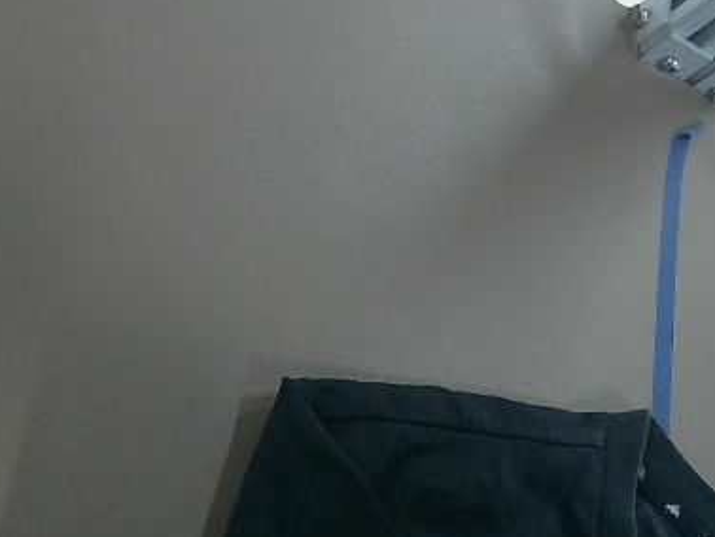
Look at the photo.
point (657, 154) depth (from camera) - 40.1 centimetres
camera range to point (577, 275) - 35.8 centimetres
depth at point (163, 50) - 31.0 centimetres
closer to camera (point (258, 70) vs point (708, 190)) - point (258, 70)
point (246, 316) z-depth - 29.2 centimetres
